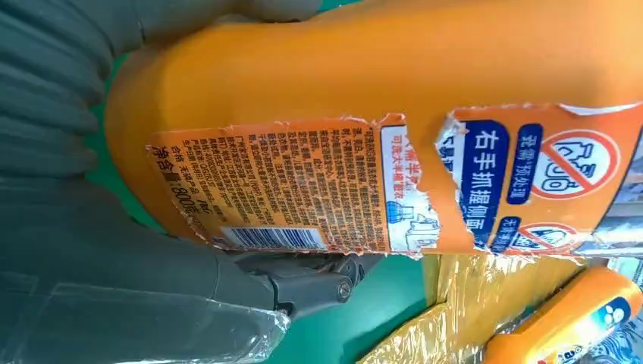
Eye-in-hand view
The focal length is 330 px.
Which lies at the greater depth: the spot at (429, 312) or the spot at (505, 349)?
The spot at (505, 349), it's more distant.
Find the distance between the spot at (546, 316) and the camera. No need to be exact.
It's 470 millimetres away.
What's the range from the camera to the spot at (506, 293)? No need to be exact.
I'd say 415 millimetres.
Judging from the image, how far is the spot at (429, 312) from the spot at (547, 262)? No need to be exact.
That's roughly 200 millimetres.
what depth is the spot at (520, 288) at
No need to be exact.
427 millimetres or so.
